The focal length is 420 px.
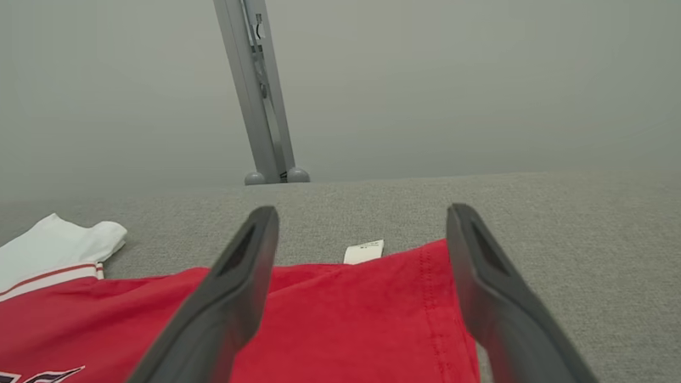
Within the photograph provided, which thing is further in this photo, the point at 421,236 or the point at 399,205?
the point at 399,205

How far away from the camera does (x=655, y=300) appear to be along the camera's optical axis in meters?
0.256

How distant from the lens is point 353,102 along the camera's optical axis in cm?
67.3

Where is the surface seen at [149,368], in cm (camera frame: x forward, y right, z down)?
(6.7, -2.9, 2.7)

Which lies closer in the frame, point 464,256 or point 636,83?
point 464,256

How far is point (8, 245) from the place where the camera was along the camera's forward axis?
1.260ft

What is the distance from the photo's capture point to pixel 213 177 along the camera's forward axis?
779 mm

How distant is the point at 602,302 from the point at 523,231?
3.18 inches

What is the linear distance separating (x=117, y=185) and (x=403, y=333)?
73.9 cm

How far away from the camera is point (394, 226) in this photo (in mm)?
350

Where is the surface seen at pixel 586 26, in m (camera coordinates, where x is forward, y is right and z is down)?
(0.555, 0.346, -0.230)

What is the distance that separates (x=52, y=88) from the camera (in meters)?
0.716

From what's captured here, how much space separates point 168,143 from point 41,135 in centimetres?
24.9

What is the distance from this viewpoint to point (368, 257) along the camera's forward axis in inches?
12.23

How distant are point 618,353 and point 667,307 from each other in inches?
2.22

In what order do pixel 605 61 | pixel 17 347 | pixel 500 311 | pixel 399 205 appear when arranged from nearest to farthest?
pixel 500 311 < pixel 17 347 < pixel 399 205 < pixel 605 61

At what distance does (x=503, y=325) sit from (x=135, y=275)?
310mm

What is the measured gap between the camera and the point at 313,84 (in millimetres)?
667

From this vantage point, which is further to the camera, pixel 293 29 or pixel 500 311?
pixel 293 29

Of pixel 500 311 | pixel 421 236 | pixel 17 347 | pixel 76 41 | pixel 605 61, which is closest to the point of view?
pixel 500 311

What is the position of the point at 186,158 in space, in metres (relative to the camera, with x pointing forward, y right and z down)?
(0.762, -0.278, -0.059)

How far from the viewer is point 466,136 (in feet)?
2.213

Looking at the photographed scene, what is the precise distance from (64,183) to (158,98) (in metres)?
0.297
